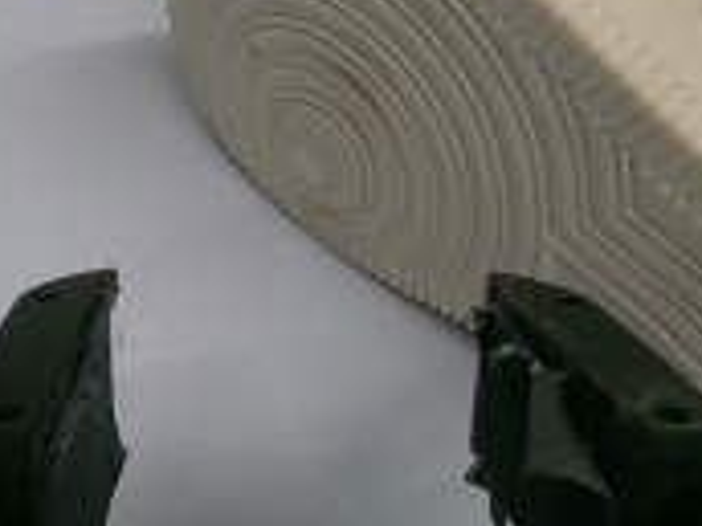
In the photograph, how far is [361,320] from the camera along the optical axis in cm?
16.5

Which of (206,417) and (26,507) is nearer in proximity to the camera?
(26,507)

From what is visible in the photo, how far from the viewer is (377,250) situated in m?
0.161

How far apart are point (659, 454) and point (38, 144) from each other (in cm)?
13.9

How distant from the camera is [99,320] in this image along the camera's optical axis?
91mm

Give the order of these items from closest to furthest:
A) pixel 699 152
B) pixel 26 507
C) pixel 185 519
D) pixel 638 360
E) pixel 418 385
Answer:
pixel 26 507, pixel 638 360, pixel 699 152, pixel 185 519, pixel 418 385

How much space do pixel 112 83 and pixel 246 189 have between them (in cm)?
4.1

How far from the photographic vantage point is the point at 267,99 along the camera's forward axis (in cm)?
15.8

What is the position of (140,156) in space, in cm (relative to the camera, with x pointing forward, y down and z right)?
(17.9, -2.2, -4.3)

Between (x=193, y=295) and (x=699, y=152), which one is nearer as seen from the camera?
(x=699, y=152)

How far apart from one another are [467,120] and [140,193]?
2.87 inches

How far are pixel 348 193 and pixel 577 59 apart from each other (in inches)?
2.08

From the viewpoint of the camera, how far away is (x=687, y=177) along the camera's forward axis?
0.369 ft

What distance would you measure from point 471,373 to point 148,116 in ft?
0.281

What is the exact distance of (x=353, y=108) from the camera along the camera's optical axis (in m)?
0.144

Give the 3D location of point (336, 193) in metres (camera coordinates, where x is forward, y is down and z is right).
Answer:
(0.160, -0.012, -0.003)

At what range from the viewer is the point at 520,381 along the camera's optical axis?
0.313 feet

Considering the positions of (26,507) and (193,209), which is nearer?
(26,507)

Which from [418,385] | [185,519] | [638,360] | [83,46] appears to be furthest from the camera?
[83,46]

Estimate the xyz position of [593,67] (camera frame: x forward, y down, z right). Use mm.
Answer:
(113, -23, 29)

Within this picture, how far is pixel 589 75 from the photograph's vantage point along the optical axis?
0.114 m

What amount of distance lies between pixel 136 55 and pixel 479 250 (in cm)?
9.8

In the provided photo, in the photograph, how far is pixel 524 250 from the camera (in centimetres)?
13.6
